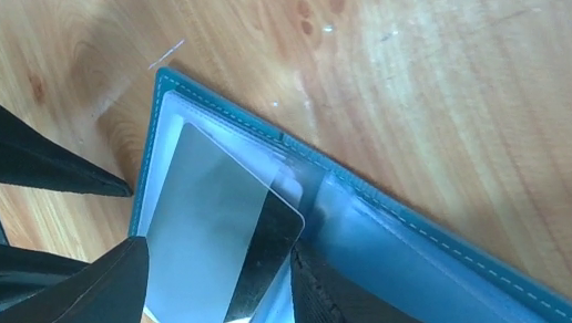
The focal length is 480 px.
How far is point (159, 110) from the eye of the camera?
17.9cm

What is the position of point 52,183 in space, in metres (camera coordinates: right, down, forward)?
(-0.097, 0.009, 0.189)

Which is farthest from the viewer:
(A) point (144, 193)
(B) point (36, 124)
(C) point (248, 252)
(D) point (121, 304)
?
(B) point (36, 124)

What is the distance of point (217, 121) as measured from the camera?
0.16 meters

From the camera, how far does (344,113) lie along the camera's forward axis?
0.14 meters

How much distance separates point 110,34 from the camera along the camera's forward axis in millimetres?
193

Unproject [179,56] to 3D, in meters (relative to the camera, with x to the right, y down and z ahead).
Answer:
(-0.039, -0.038, 0.172)

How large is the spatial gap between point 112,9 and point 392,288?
0.15 metres

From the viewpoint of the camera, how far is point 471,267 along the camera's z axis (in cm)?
12.4

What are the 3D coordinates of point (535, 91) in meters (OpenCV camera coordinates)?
(0.053, -0.015, 0.109)

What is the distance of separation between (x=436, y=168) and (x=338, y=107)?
3.1 cm

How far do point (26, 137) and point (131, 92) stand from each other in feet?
0.15

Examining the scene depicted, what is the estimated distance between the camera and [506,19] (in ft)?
0.36

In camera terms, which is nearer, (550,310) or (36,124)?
(550,310)

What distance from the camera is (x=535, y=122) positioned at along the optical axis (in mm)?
110

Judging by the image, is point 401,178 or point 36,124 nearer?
point 401,178

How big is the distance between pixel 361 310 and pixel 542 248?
2.04 inches

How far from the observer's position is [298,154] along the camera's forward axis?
0.479ft

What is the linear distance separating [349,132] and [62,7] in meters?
0.15

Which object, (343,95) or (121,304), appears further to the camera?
(343,95)

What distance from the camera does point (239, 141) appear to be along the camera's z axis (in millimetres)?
151

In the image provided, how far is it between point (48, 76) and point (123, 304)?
163 mm

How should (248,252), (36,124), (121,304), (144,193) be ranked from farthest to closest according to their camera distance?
(36,124) > (144,193) > (248,252) > (121,304)
